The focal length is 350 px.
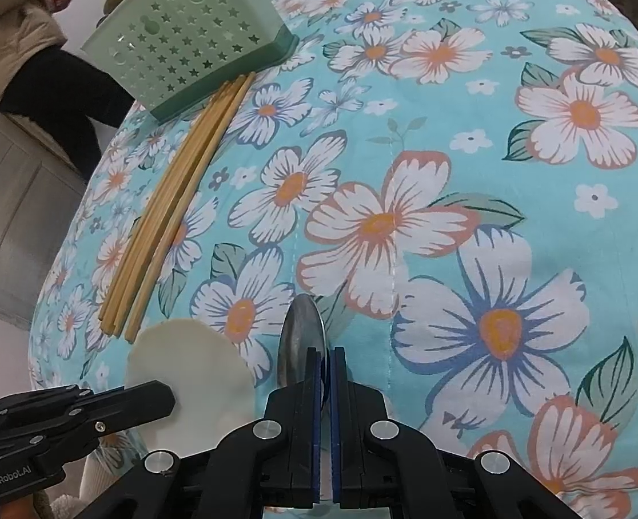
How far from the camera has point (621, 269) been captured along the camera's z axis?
0.294 feet

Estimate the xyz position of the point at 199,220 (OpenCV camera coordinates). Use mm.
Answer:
(-74, -25, 209)

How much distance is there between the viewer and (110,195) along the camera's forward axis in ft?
1.04

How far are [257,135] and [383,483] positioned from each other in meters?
0.21

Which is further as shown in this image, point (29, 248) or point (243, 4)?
point (29, 248)

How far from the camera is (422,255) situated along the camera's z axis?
0.425 ft

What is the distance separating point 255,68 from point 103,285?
229 millimetres

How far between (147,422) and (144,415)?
12mm

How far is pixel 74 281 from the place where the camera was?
0.27 meters

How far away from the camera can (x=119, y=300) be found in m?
0.21

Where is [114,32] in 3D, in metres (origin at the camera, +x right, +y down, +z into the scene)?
(-0.201, -0.223, 0.247)

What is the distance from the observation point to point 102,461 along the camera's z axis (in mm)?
199

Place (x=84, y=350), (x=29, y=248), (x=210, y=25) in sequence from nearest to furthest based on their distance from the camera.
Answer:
(x=84, y=350) < (x=210, y=25) < (x=29, y=248)

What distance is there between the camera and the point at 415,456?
0.217ft

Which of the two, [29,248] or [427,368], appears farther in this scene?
[29,248]

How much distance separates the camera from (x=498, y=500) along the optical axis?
0.05 m

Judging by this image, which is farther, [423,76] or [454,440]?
[423,76]

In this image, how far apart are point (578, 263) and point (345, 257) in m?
0.09

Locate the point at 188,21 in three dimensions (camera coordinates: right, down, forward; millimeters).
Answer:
(-117, -212, 245)

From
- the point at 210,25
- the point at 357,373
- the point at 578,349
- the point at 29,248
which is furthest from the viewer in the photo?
the point at 29,248

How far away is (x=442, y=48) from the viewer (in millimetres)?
187

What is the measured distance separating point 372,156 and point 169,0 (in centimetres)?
24.1

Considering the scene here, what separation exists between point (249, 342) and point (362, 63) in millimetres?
193
